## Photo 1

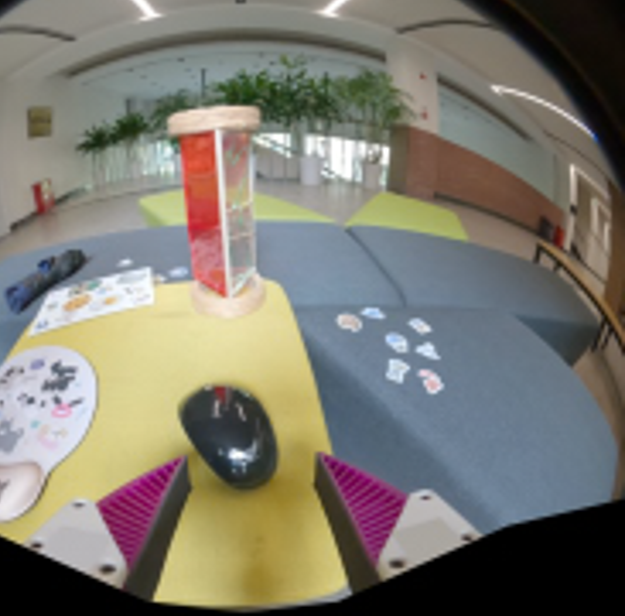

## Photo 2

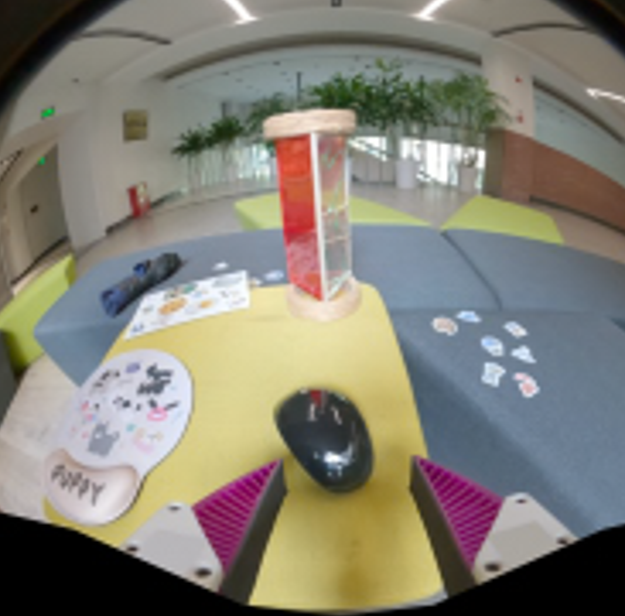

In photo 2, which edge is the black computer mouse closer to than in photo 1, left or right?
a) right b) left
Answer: a
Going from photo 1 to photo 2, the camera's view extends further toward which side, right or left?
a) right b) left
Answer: b
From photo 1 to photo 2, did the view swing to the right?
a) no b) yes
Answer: a
